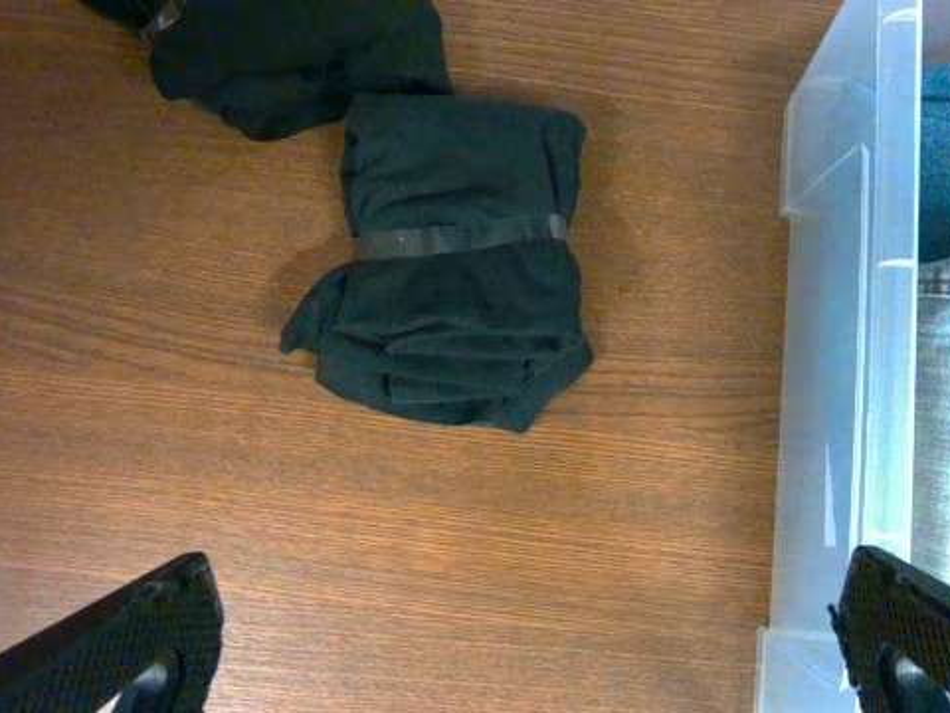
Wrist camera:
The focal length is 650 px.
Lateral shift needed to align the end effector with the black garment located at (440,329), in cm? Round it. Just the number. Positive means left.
4
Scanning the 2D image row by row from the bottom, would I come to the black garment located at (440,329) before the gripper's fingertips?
no
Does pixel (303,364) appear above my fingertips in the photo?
yes
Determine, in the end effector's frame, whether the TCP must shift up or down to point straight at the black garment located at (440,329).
down
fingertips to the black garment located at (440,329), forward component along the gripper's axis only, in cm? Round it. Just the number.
19
